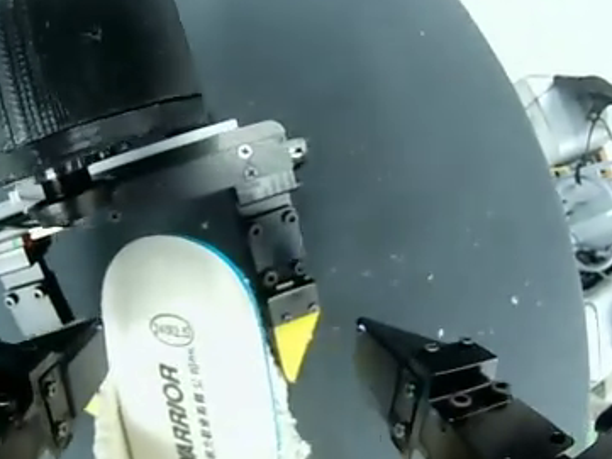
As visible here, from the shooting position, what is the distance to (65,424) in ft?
0.217

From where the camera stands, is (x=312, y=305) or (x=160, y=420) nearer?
(x=160, y=420)

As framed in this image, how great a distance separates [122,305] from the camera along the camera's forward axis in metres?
0.106

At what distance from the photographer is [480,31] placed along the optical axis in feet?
0.740

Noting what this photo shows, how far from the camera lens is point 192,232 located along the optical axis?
17.5 cm

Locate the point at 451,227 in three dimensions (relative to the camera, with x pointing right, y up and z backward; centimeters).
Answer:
(8.2, 0.0, -18.9)

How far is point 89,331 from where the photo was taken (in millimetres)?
87

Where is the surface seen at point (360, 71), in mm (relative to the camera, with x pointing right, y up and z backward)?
(37, 94, -203)

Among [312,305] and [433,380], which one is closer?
[433,380]

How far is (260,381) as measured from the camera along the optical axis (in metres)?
0.107

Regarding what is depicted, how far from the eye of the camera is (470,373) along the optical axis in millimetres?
75

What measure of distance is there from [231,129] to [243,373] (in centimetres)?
7.7

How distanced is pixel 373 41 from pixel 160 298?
7.90 inches

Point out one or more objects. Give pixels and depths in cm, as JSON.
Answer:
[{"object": "shoe", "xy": [183, 378], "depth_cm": 10.7}]

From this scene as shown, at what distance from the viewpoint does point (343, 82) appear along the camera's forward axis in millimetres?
201

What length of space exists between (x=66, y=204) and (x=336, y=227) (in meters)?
0.128

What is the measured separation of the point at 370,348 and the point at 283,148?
68mm

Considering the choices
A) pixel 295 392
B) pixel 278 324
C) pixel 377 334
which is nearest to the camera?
pixel 377 334
